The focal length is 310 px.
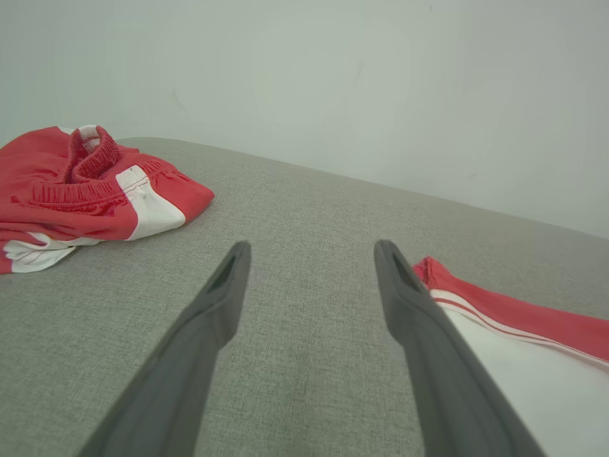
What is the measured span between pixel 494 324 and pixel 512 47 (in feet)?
1.64

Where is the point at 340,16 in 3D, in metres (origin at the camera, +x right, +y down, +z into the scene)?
(0.058, -0.342, 0.500)

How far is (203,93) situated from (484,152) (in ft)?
1.76

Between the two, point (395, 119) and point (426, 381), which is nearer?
point (426, 381)

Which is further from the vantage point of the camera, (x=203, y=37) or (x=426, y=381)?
(x=203, y=37)

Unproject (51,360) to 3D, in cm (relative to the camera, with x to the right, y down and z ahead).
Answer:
(-14.1, 7.3, 16.3)

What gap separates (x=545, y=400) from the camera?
179 millimetres

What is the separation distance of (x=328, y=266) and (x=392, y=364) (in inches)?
3.62

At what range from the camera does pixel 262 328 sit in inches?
7.79

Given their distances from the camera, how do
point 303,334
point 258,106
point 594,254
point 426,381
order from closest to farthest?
point 426,381 → point 303,334 → point 594,254 → point 258,106

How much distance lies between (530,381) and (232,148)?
584mm

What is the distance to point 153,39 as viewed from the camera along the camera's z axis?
540 mm

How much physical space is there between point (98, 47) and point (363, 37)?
0.47 m

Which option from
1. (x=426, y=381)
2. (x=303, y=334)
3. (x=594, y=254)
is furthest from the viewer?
(x=594, y=254)

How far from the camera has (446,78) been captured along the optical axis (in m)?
0.52

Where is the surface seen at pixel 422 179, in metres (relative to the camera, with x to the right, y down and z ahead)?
(0.236, -0.097, 0.613)

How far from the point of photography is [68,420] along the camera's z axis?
0.467 feet

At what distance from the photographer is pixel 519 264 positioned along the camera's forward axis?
0.31m

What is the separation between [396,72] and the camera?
1.733 ft

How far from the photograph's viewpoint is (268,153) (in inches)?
24.38

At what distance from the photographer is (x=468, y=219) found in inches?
15.22

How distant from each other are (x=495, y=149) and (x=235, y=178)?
1.614 feet

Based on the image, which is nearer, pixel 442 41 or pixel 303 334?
pixel 303 334
